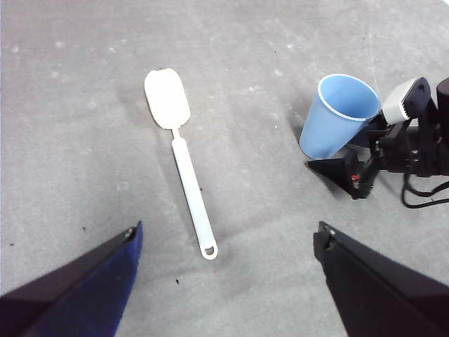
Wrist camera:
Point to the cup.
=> (x=336, y=116)
